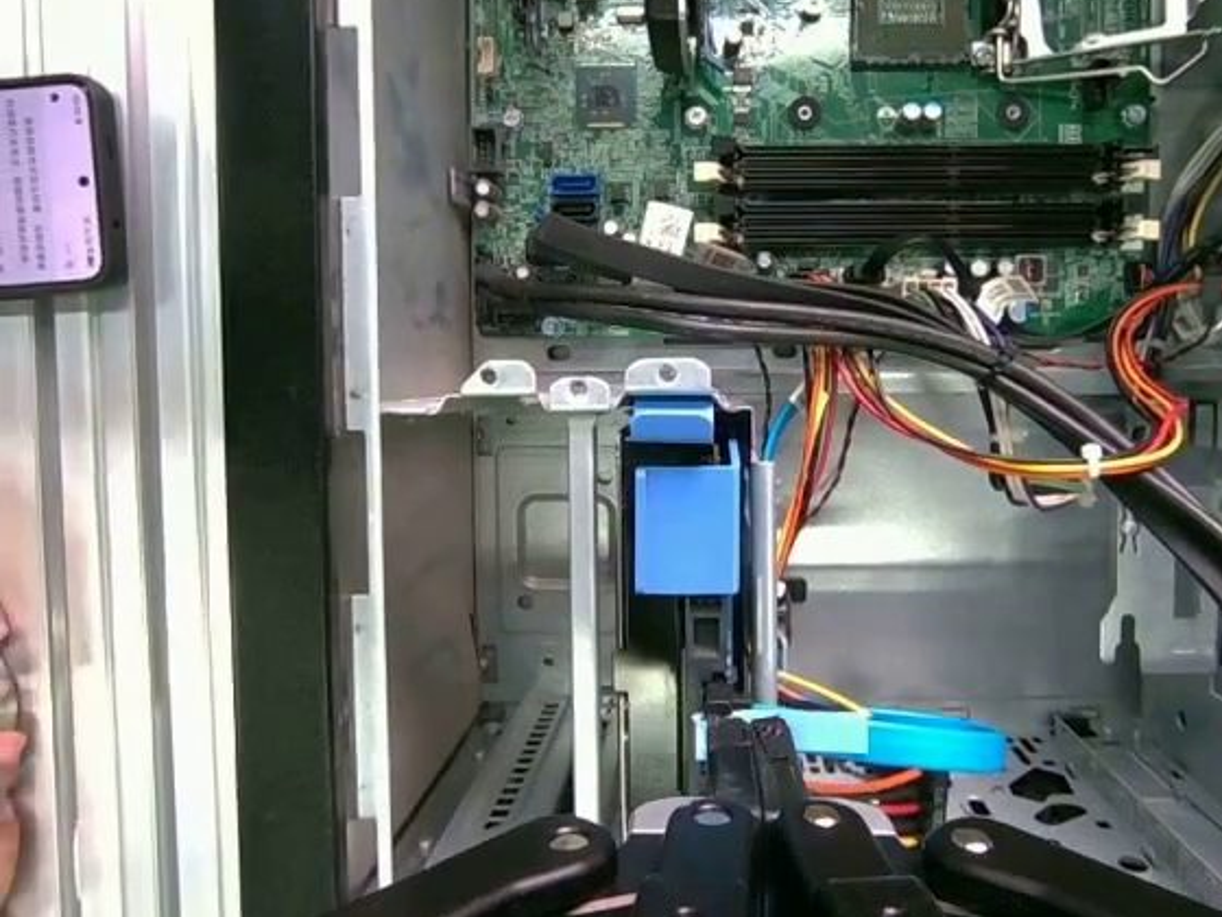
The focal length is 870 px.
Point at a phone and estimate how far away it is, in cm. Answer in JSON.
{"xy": [60, 164], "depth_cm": 31.7}
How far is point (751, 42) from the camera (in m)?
0.309
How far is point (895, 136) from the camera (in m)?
0.309
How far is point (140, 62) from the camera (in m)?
0.327
